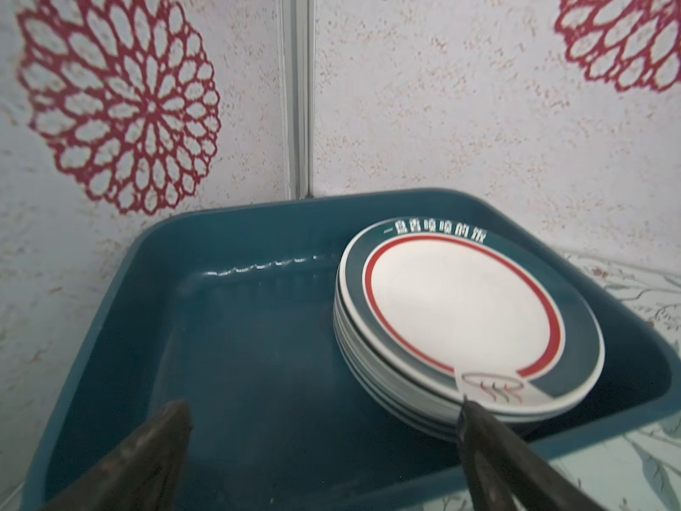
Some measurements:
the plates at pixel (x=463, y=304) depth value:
242 mm
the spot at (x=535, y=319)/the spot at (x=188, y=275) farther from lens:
the spot at (x=188, y=275)
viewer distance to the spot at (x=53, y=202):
183 mm
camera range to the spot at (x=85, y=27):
176 mm
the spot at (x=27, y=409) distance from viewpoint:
197 mm
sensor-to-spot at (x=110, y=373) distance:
168 mm
